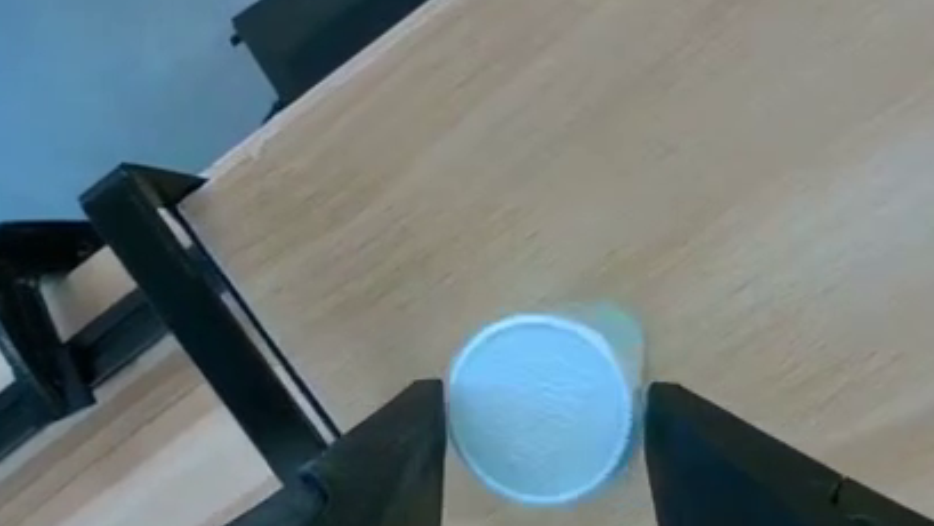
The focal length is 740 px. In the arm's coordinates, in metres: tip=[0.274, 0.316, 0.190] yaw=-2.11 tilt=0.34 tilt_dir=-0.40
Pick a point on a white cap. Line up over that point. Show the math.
White cap: at (544, 371)
Where the gripper would land: (560, 419)
Offset right in the picture ≈ -0.003 m
Offset up in the picture ≈ 0.009 m
Picture right, in the arm's axes = (cos(yaw), sin(yaw)) = (cos(-2.11), sin(-2.11)) = (-0.513, -0.858)
Picture up, in the arm's axes = (-sin(yaw), cos(yaw)) = (0.858, -0.513)
Move = offset right * picture right + offset up * picture up = -0.003 * (-0.513, -0.858) + 0.009 * (0.858, -0.513) = (0.009, -0.002) m
Goal = tip + move = (0.274, 0.316) + (0.009, -0.002) = (0.283, 0.314) m
Distance to move = sqrt(0.009^2 + (-0.002)^2) = 0.009 m
Lined up already (within 0.02 m)? 0.009 < 0.02, so yes
